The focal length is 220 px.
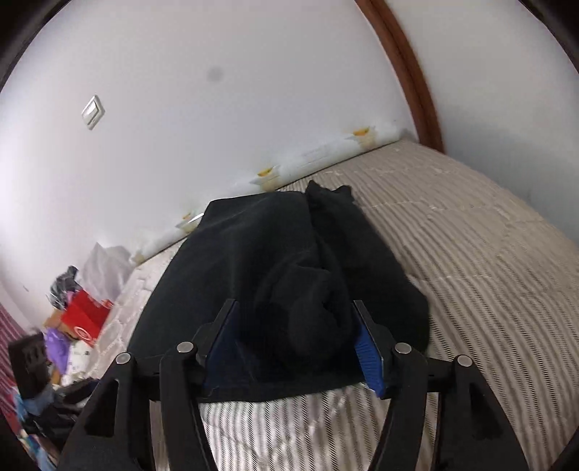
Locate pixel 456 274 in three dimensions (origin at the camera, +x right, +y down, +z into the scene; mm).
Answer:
(151, 25, 168)

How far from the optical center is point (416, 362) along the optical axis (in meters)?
0.064

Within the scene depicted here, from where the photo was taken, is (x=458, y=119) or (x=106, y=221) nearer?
(x=458, y=119)

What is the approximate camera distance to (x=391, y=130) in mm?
458

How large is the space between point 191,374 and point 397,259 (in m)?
0.206

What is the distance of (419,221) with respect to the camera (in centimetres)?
24.3

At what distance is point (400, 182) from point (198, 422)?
38.0 cm

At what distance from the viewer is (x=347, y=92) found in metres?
0.440

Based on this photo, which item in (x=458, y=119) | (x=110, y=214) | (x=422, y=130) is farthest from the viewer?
(x=110, y=214)

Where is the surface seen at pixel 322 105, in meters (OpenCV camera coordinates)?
(0.069, -0.339, 0.458)

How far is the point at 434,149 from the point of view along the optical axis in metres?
0.479

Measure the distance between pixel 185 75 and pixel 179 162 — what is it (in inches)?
9.39

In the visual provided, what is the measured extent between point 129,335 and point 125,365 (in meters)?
0.437

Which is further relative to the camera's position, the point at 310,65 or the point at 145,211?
the point at 145,211

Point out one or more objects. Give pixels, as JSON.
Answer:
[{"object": "red box", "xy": [85, 315]}, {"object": "garment", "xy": [282, 253]}]

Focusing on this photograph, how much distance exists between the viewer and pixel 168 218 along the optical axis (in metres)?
0.598

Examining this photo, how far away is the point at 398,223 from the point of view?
25.9cm

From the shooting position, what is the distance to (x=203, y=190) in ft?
1.839
